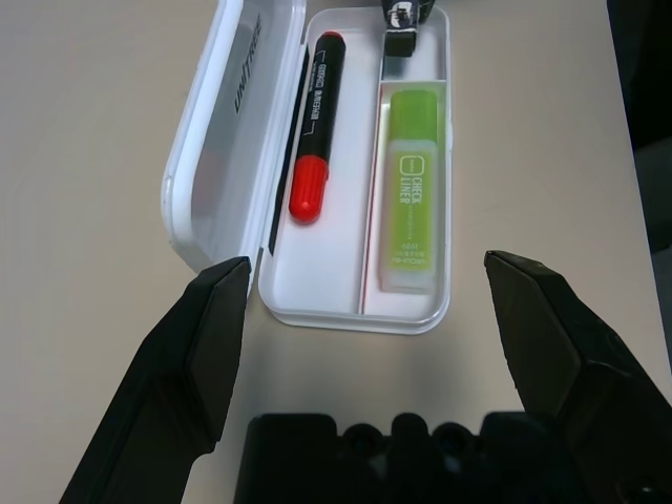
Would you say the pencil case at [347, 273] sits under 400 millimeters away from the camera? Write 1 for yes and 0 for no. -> 1
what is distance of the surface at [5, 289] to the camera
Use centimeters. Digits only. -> 21.6
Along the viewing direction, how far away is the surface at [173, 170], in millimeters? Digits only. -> 117
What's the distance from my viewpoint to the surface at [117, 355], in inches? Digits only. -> 7.7
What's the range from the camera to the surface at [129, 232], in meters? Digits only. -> 0.224
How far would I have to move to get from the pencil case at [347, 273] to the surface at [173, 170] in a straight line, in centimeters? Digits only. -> 10.1
